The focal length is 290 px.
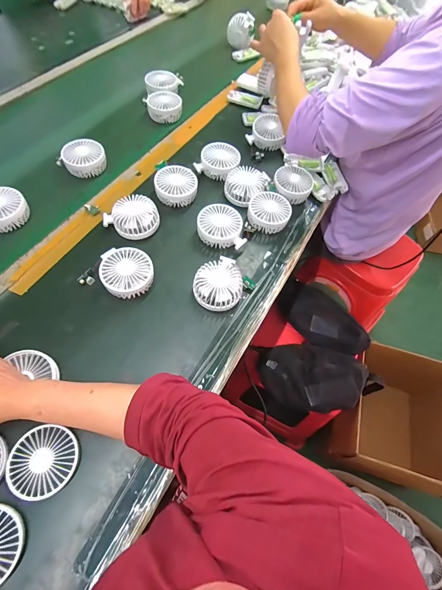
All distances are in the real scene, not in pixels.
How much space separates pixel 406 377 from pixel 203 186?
3.601 feet

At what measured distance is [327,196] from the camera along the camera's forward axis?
2.233 feet

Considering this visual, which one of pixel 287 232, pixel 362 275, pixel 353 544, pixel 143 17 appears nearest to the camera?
pixel 353 544

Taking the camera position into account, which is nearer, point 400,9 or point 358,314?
point 358,314

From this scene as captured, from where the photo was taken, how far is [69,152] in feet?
2.106

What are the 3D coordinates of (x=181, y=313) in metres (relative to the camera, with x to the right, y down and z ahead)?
(-0.072, 0.033, 0.528)

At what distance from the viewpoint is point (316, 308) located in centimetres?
79.5

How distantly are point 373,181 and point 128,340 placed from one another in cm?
62.3

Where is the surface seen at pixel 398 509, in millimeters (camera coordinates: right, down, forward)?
(518, 623, 854)

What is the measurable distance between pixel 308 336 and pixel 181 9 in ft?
4.376

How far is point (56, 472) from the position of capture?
39.1cm

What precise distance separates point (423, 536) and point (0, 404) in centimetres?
112.4

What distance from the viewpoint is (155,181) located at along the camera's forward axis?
0.613 metres

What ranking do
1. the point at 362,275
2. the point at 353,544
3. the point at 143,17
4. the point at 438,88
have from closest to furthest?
the point at 353,544
the point at 438,88
the point at 362,275
the point at 143,17

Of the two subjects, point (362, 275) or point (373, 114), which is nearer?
point (373, 114)

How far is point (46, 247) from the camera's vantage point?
1.813ft

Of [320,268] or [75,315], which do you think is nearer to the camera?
[75,315]

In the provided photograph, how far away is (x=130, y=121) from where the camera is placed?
77.8cm

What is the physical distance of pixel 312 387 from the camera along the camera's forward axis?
68.4 cm

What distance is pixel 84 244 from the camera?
0.567 m

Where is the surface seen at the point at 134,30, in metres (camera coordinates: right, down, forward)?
(-0.301, -0.917, 1.018)

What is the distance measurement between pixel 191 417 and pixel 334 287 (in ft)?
2.579

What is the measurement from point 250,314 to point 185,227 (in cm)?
23.7
